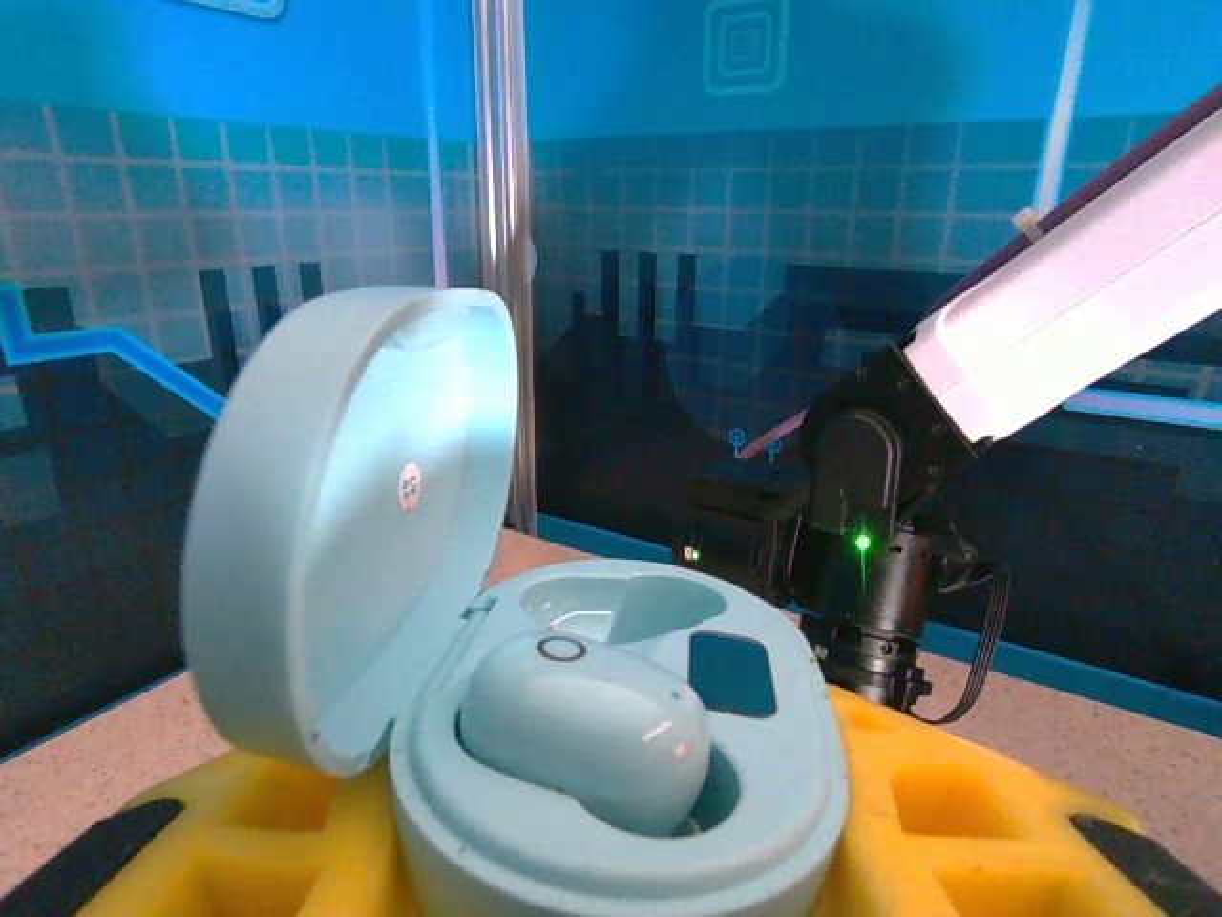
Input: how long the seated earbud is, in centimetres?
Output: Approx. 2.3 cm.
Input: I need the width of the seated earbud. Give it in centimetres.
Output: Approx. 1.3 cm.
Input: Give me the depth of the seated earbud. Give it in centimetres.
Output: Approx. 6.4 cm.
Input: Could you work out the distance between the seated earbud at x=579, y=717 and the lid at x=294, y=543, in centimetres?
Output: Approx. 2.8 cm.
